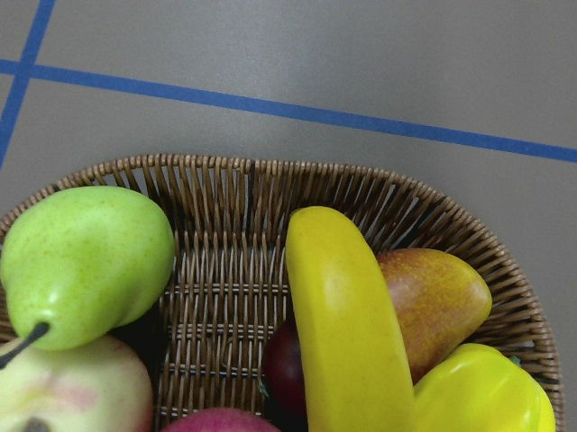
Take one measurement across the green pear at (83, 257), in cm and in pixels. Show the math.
Physical size ≈ 6.7 cm
Opposite edges: (53, 194), (116, 327)
Apparent size = √((116 − 53)² + (327 − 194)²) = 147 px
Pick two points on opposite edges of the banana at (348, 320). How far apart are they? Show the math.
Physical size ≈ 3.8 cm
Opposite edges: (296, 327), (394, 314)
Apparent size = √((394 − 296)² + (327 − 314)²) = 99 px
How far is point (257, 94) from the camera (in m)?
0.28
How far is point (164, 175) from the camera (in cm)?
23.0
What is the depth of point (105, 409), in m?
0.17
